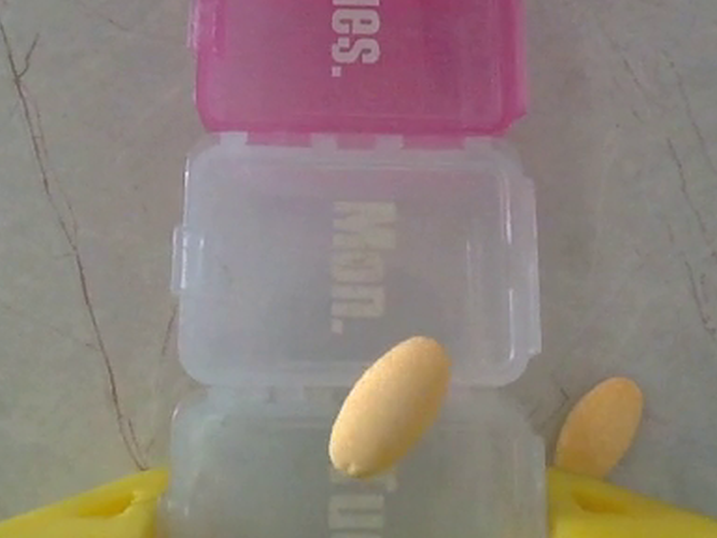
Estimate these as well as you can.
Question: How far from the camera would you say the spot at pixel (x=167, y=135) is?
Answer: 4.2 in

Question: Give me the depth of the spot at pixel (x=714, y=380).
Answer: 4.2 in

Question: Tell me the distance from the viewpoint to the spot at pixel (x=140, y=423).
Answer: 3.9 in

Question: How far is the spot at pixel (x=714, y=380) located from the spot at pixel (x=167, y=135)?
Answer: 3.4 in

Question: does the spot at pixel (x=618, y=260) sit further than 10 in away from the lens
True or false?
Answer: false

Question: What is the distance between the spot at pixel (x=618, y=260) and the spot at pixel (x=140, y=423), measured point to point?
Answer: 2.8 in

